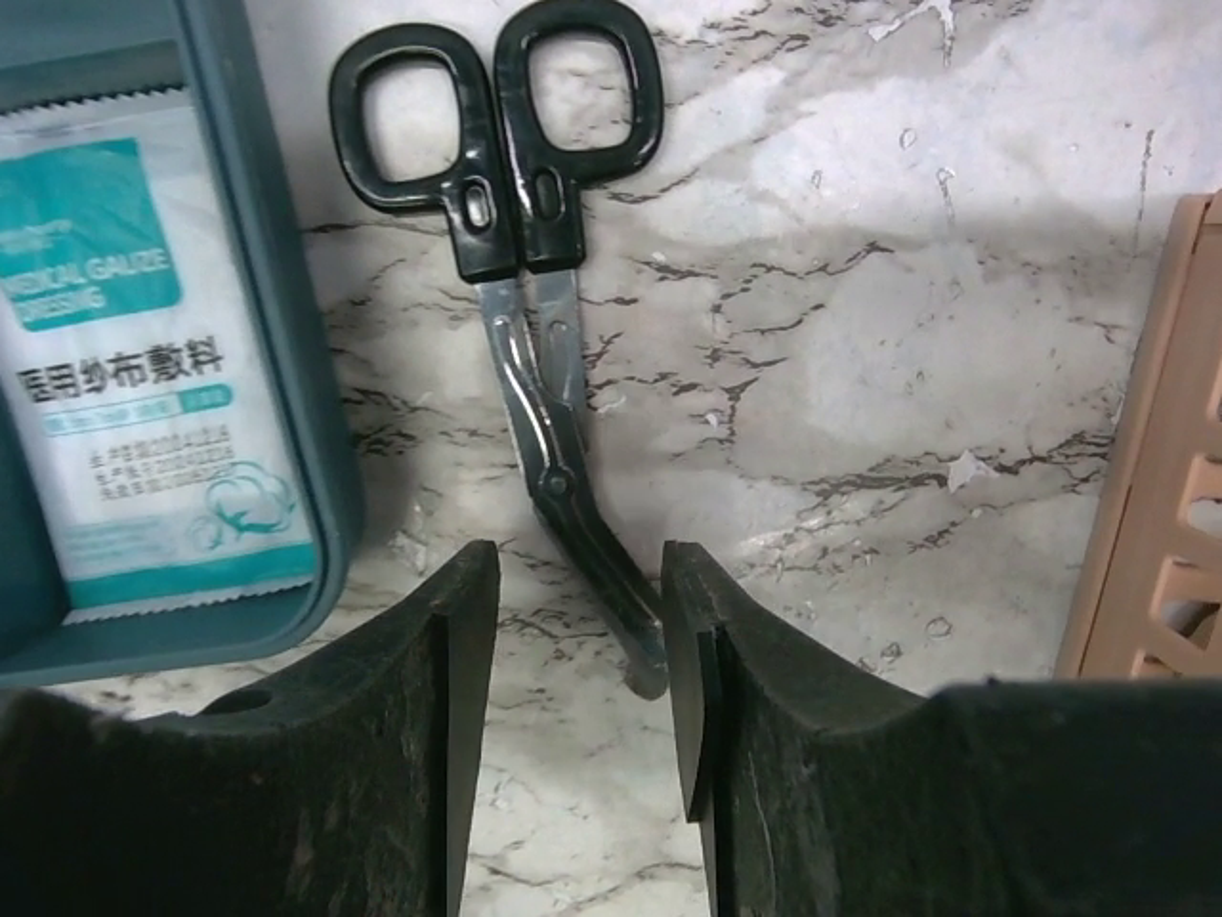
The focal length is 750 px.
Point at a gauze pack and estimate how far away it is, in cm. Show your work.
Position in the image: (134, 373)
Opposite edges: (59, 107), (194, 604)
Apparent size = sqrt((194 - 59)**2 + (604 - 107)**2) = 515 px
Physical size ~ 10.2 cm
Distance from the camera = focal length * physical size / apparent size = 750 * 10.2 / 515 = 14.9 cm
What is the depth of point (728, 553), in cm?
16.7
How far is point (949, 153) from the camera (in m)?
0.144
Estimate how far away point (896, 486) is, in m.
0.162
